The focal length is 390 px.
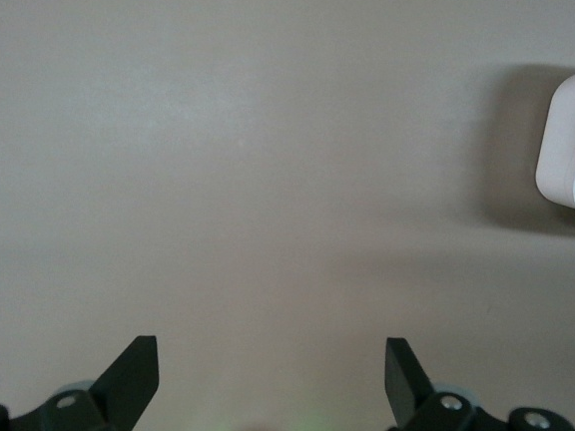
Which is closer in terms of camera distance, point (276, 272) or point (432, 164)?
point (432, 164)

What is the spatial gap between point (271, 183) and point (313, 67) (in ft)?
0.625

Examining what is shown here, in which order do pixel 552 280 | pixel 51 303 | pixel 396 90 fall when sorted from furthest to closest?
pixel 51 303, pixel 552 280, pixel 396 90

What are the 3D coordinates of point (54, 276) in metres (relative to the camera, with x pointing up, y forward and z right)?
(-0.105, 0.664, -0.397)

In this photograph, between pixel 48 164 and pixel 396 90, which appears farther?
pixel 48 164

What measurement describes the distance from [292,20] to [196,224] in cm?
35.4

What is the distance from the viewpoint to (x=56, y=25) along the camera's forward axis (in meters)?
0.597

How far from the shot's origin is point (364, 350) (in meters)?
0.662

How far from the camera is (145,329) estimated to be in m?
0.673

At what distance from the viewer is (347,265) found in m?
0.639

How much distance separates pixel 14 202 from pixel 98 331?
0.258 m

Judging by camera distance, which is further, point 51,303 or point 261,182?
point 51,303

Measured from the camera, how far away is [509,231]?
0.618 m

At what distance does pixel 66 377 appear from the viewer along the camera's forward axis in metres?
0.694

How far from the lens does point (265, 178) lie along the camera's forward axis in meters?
0.622

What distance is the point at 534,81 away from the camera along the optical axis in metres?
0.579

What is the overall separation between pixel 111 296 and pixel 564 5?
0.849m

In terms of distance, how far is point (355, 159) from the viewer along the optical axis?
61.0cm

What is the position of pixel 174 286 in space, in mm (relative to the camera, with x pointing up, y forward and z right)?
(-121, 658, -191)

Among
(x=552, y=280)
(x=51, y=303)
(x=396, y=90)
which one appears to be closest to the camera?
(x=396, y=90)

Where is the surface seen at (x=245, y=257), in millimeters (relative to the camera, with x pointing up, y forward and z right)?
(-70, 644, -70)

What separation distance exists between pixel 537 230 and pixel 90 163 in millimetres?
734

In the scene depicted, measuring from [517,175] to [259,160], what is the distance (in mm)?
412
